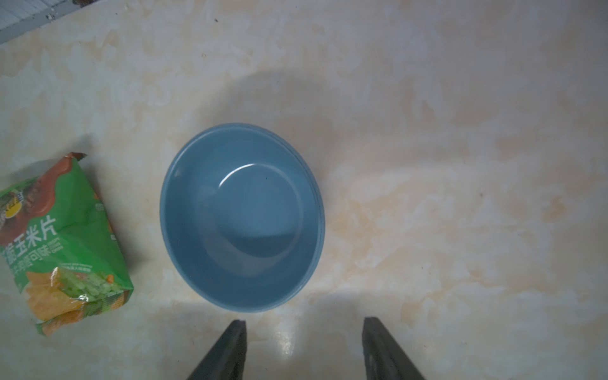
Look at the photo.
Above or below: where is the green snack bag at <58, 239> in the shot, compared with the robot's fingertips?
above
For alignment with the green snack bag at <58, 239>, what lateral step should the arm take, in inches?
left 8.1 inches
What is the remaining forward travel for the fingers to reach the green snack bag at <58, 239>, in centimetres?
8.1 centimetres
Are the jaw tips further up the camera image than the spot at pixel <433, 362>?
yes
